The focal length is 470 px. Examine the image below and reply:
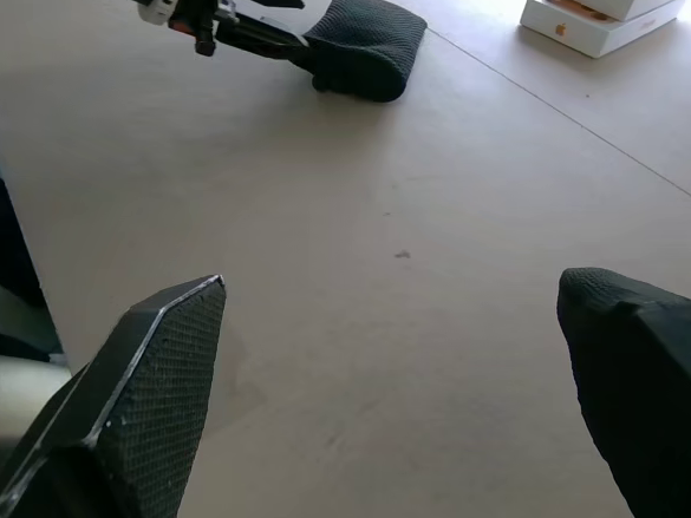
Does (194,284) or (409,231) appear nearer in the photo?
(194,284)

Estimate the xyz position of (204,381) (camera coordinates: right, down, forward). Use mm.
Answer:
(-26, 23, 87)

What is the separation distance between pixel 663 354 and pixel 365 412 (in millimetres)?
163

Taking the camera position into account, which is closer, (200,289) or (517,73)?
(200,289)

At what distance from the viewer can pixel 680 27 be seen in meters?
0.469

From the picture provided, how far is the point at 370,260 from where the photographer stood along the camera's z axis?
10.67 inches

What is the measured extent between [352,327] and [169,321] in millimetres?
175

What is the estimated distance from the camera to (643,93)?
39.3 cm

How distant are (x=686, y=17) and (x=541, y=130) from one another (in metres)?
0.287

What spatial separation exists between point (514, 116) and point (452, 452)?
0.278 m

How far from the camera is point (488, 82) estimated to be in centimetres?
40.0

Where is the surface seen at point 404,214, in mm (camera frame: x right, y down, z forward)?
(38, -28, 296)

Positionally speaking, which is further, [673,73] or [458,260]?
[673,73]

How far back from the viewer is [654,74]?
412 millimetres

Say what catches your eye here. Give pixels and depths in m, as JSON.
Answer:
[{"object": "pouch", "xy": [365, 40], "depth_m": 0.386}]

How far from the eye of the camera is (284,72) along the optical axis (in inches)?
15.89

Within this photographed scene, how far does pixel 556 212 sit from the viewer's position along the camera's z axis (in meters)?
0.298

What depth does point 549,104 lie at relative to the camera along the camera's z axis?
1.248 feet
